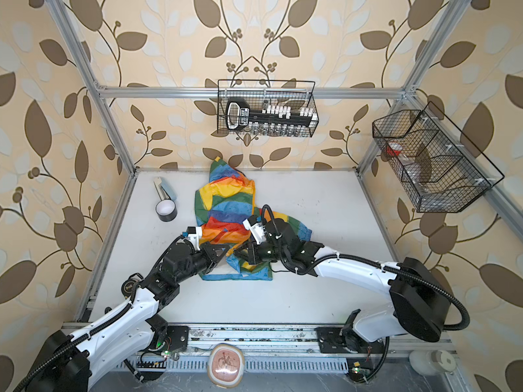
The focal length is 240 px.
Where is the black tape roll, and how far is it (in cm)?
(166, 209), 107.7 cm
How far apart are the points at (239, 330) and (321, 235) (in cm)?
49.0
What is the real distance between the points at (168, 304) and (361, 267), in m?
0.47
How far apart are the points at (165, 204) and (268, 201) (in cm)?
46.2
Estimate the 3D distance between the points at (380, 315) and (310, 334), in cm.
29.3
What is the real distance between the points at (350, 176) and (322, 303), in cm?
65.7
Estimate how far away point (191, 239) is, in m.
0.76
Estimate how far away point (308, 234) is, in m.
0.98
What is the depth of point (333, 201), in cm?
111.4
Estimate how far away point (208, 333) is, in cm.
77.1
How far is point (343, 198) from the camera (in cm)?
112.6
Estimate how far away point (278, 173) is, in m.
1.22
